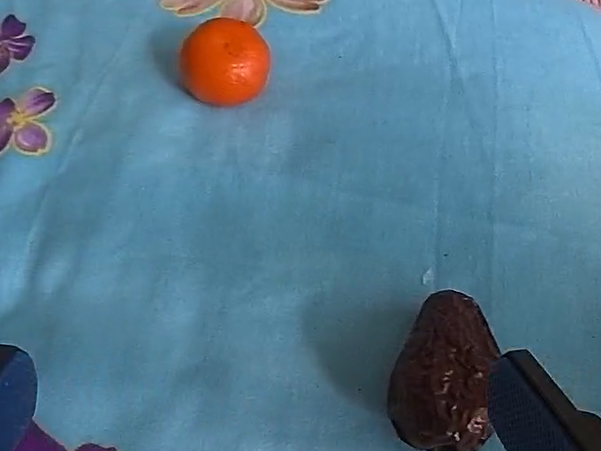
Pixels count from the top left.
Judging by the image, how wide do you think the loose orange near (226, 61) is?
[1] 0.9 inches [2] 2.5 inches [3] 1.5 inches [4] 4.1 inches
3

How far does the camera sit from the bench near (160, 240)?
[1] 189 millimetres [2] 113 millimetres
1

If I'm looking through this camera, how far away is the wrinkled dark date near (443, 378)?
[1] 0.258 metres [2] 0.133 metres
2

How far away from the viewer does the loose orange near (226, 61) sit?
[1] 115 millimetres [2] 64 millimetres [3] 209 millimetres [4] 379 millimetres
3

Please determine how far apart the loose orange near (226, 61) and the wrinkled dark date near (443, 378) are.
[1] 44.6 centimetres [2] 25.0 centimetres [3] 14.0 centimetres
3

